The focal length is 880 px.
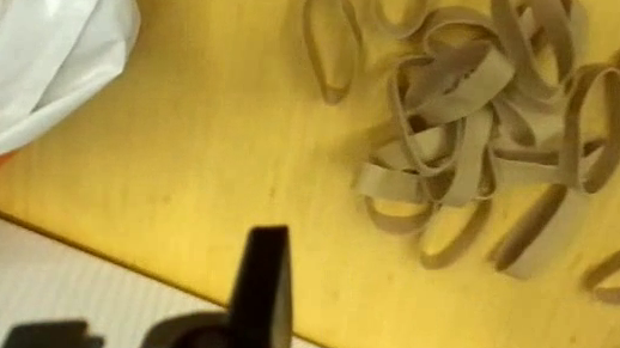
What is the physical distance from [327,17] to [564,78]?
102 millimetres

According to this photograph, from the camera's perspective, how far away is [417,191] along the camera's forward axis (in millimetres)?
397

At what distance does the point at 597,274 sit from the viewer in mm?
415

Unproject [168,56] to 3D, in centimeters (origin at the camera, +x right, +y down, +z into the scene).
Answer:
(-5.9, -4.9, 37.1)

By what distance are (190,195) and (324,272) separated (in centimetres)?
7.5

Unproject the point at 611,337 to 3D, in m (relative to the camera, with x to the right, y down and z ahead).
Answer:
(0.153, 0.083, 0.436)

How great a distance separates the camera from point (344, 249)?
42.0 cm

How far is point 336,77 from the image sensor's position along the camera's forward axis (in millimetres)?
368

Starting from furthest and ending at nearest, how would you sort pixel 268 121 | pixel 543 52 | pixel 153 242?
pixel 153 242 → pixel 268 121 → pixel 543 52

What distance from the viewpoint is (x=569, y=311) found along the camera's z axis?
43.0 centimetres

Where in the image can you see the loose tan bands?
(459, 89)

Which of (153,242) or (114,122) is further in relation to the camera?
(153,242)

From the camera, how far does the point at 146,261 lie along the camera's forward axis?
434 mm

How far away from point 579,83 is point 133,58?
0.187 metres

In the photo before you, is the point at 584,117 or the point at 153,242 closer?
the point at 584,117

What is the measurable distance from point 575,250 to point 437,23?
0.135m

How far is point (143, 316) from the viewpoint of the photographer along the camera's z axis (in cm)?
41.8

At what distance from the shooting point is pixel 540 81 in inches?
14.19
